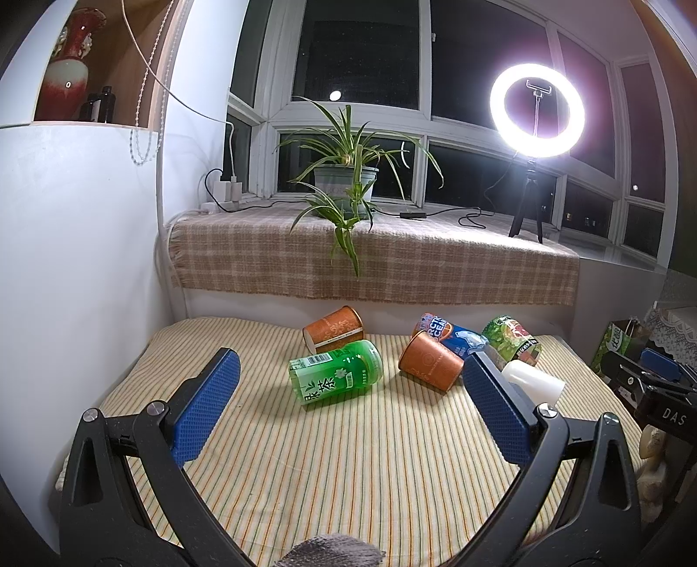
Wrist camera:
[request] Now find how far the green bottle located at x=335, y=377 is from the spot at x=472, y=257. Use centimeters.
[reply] Roughly 34 centimeters
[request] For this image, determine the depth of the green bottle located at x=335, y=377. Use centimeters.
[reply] Roughly 32 centimeters
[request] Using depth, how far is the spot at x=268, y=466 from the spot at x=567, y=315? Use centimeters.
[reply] Roughly 74 centimeters
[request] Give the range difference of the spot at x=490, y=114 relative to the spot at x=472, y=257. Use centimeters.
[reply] Roughly 57 centimeters
